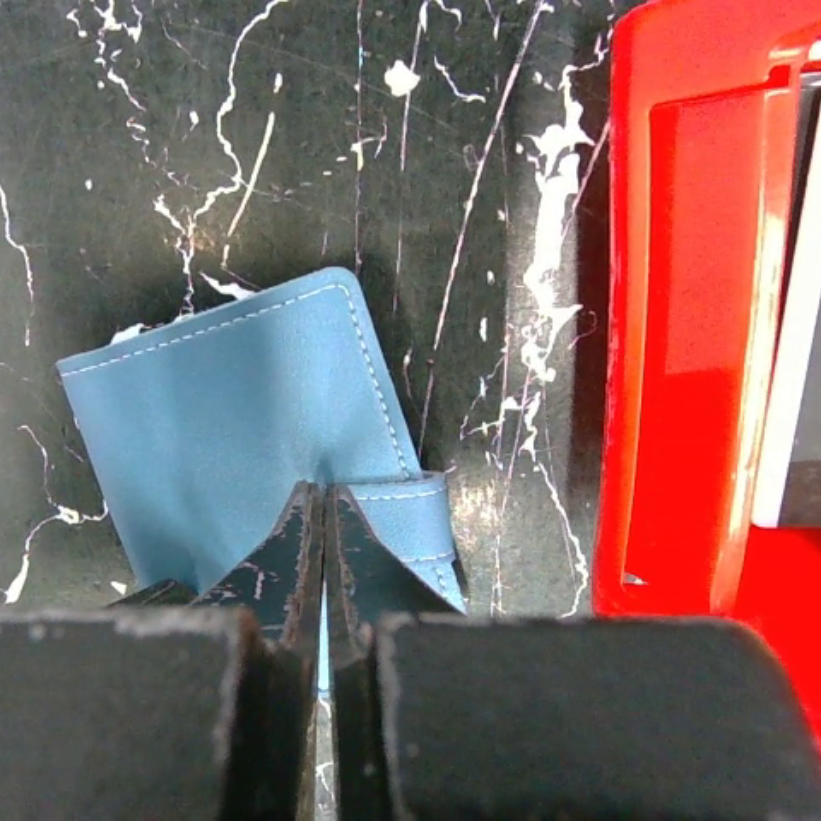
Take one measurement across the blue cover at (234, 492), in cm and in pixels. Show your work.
Physical size ≈ 7.8 cm
Endpoints: (119, 533), (407, 433)
Size in pixels = √((407 - 119)² + (533 - 433)²) = 305 px
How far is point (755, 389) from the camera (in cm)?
10.9
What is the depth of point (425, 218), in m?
0.149
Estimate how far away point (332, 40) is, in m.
0.139
